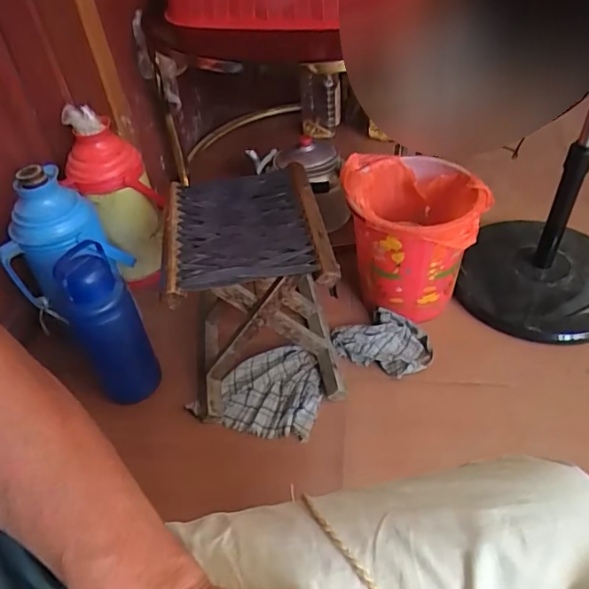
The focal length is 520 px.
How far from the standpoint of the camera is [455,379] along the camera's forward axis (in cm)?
95.3

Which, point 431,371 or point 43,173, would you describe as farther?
point 431,371

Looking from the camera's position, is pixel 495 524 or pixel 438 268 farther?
pixel 438 268

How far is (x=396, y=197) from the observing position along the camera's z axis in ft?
3.472

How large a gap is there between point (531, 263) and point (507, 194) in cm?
40.1

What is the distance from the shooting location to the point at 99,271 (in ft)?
2.634

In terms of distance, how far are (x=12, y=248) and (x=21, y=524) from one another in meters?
0.678

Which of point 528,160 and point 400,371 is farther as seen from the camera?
point 528,160

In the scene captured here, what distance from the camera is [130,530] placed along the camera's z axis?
0.303 m

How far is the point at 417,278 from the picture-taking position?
0.971 m

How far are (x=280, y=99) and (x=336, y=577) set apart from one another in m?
1.569

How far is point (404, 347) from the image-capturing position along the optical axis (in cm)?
101.0

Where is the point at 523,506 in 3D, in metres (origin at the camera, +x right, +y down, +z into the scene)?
(0.141, 0.130, 0.323)

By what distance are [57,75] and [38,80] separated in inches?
1.28

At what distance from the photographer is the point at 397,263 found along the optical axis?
3.118 feet

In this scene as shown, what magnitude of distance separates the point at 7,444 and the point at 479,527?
0.287 metres

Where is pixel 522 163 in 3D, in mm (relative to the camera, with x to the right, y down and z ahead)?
(577, -332, 1311)

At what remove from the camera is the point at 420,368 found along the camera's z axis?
97.3cm

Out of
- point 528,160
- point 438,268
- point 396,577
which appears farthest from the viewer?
point 528,160

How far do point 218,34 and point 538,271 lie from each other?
0.808m

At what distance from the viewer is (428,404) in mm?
915

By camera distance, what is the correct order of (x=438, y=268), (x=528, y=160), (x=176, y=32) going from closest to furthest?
(x=438, y=268)
(x=176, y=32)
(x=528, y=160)

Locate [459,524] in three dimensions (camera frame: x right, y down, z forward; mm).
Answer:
(101, 140, 321)
